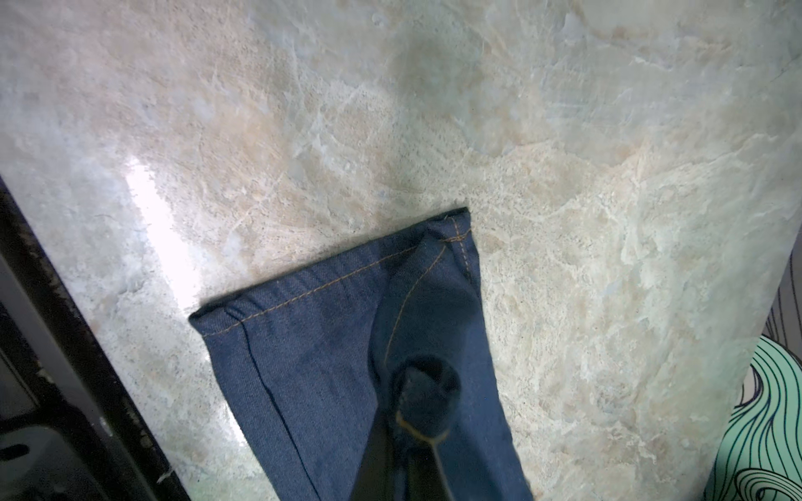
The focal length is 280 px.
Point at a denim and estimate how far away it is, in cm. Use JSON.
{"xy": [318, 357], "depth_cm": 16.3}
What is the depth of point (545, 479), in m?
0.304
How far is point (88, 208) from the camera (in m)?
0.115
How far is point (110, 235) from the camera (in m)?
0.119
